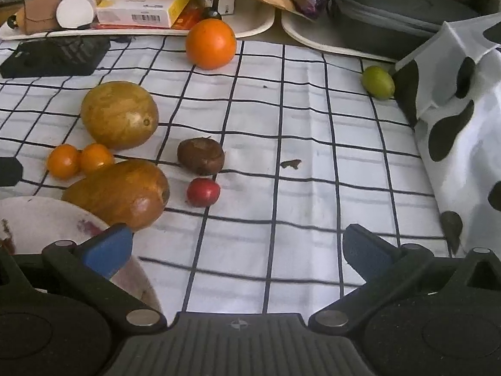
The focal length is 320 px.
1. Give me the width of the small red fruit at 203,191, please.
2.2cm
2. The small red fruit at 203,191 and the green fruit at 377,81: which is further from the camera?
The green fruit
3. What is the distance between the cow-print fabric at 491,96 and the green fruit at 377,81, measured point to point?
11.8cm
